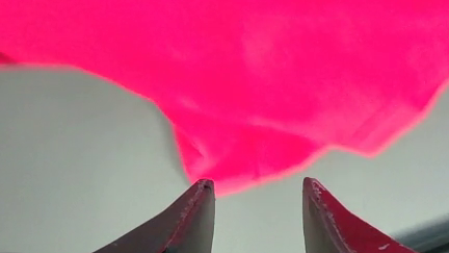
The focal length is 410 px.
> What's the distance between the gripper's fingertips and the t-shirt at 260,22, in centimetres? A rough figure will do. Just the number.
10
